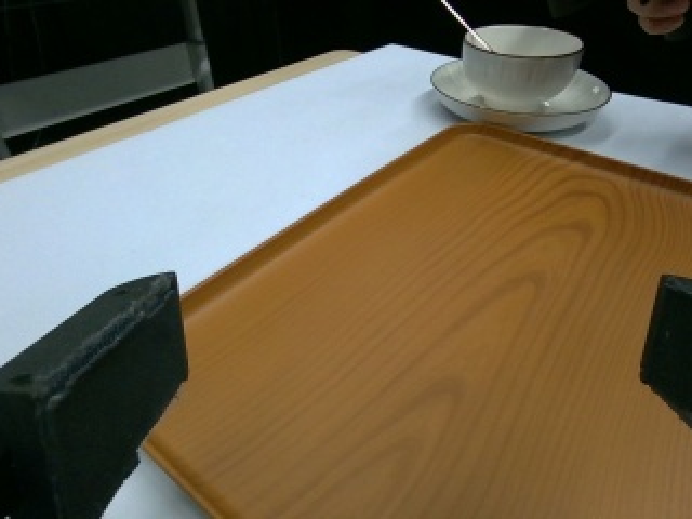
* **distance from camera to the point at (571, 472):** 189 mm
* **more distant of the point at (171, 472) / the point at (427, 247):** The point at (427, 247)
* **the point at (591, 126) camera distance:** 449 mm
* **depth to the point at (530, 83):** 420 mm
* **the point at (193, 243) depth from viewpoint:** 326 mm
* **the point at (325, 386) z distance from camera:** 228 mm
